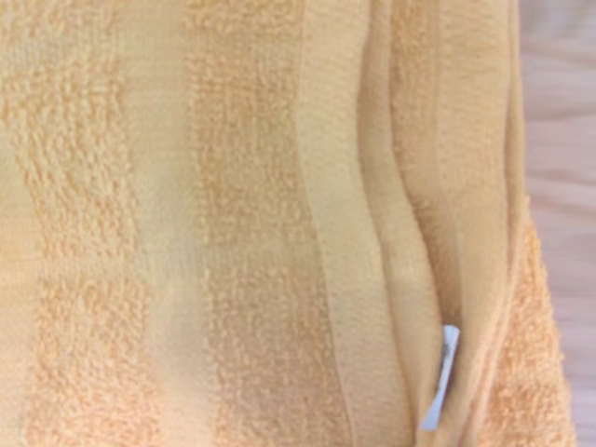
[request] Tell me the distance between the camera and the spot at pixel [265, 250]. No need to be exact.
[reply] About 0.14 metres.
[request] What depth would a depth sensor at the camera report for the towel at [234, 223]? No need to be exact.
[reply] About 0.14 metres.
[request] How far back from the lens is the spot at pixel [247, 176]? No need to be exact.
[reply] About 0.14 metres.
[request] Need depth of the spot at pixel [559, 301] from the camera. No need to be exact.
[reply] About 0.16 metres.
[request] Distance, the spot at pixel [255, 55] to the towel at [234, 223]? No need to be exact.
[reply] About 0.04 metres.
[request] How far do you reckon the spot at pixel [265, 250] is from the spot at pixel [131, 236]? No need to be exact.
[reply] About 0.03 metres.
